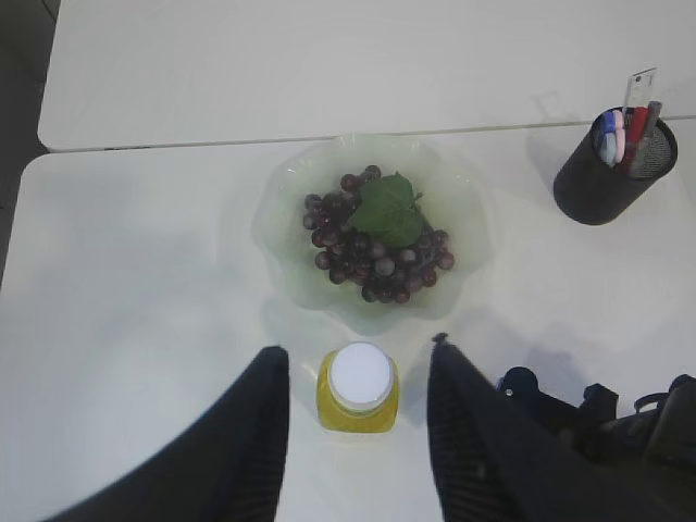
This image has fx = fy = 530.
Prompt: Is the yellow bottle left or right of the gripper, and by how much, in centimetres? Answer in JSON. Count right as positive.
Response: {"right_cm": 0.3}

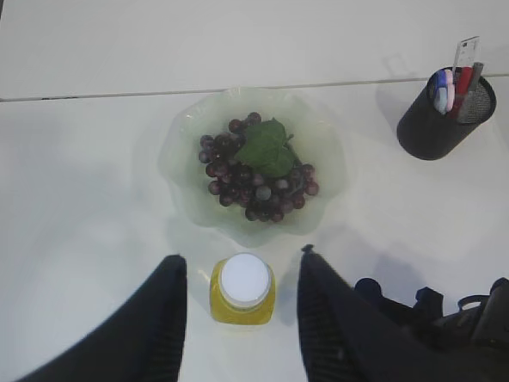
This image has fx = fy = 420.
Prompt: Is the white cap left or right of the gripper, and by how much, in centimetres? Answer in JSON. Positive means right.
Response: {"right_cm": 0.6}

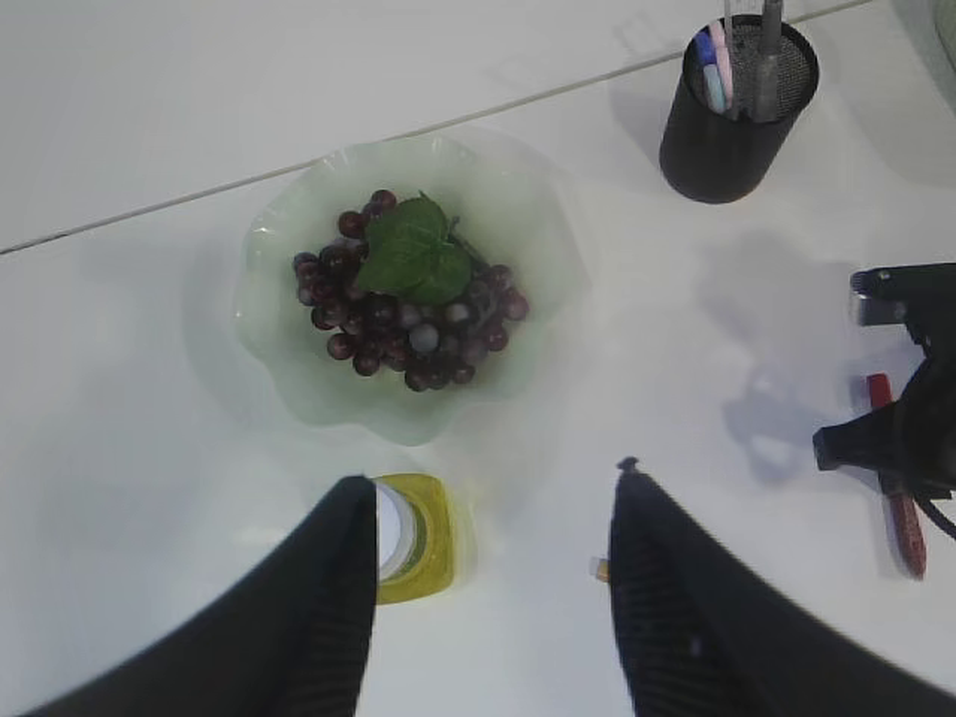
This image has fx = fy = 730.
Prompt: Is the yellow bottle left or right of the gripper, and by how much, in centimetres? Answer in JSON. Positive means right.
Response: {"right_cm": -2.9}

